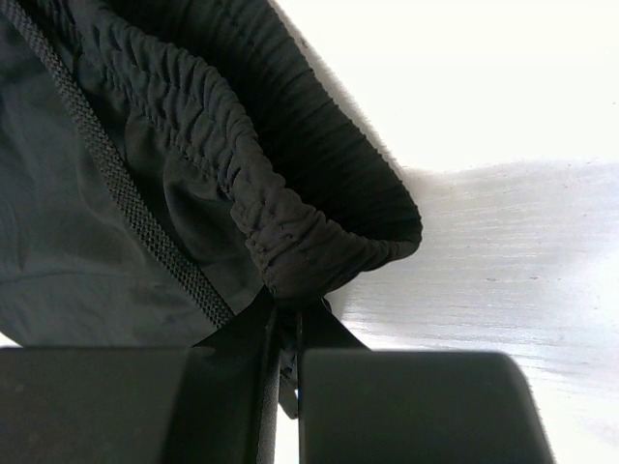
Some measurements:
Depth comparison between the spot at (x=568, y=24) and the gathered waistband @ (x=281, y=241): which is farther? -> the gathered waistband @ (x=281, y=241)
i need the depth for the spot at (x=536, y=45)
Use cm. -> 7.9 cm
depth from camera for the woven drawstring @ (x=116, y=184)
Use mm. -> 161 mm
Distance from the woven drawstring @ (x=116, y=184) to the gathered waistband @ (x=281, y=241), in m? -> 0.088 m
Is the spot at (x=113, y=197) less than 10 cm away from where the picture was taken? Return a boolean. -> false
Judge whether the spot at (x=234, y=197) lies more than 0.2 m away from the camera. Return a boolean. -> false
